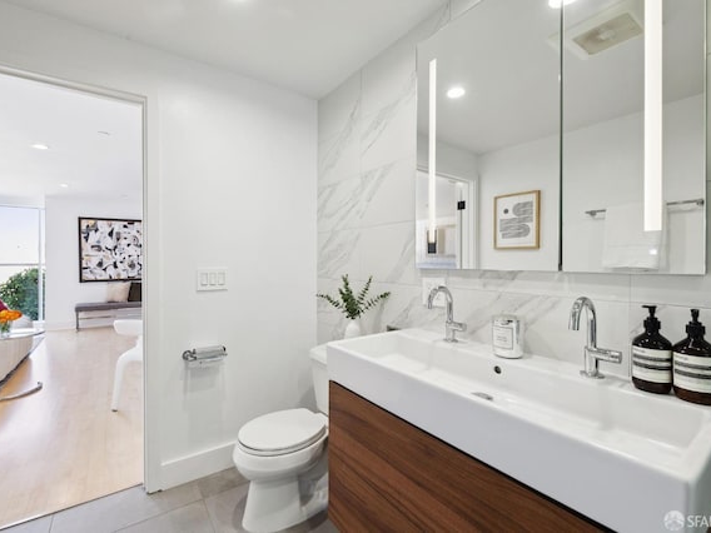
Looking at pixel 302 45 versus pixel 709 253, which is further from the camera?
pixel 302 45

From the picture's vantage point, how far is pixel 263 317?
2208 mm

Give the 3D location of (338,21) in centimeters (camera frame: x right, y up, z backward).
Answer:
(-8, 116, -165)

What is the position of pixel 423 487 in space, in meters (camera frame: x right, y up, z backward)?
(0.19, -0.61, -0.97)

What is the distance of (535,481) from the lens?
732mm

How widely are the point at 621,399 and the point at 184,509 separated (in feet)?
6.33

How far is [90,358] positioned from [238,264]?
11.8ft

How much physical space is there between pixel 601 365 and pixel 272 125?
2.10 m

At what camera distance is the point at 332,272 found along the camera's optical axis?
229 cm

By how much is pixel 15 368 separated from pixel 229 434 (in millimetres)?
3422

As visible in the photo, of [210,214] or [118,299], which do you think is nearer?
[210,214]

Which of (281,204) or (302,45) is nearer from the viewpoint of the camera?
(302,45)

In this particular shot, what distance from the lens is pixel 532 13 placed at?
1.25 meters

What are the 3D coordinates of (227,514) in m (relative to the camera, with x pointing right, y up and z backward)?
(-0.62, -1.20, -1.67)

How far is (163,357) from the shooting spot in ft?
6.10

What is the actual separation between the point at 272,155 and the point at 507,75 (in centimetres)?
142

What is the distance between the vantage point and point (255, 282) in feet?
7.14

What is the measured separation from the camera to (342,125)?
218cm

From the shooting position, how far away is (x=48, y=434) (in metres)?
2.42

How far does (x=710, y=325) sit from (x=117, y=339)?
20.9ft

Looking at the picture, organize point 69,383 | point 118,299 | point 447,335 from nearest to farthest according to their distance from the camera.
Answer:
point 447,335 < point 69,383 < point 118,299

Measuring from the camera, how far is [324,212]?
7.70ft

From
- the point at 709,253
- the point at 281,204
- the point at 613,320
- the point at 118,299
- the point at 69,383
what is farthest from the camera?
the point at 118,299
